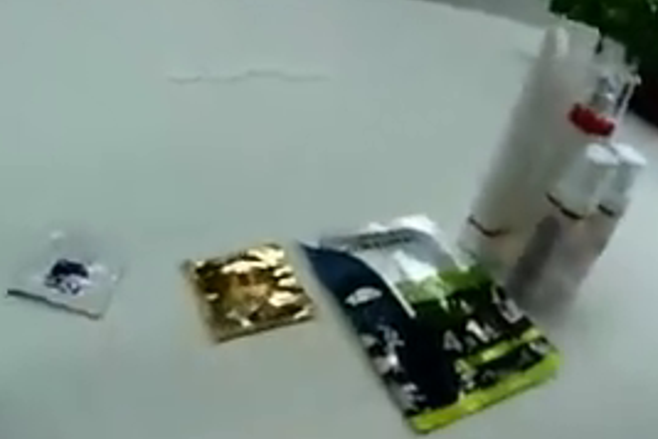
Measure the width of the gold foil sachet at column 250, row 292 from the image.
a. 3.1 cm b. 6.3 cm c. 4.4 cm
b
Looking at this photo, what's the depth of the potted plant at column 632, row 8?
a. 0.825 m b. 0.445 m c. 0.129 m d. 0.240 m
a
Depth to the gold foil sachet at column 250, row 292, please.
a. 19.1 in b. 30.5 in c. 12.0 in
c
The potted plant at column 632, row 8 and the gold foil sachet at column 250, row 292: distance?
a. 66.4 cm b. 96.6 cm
b
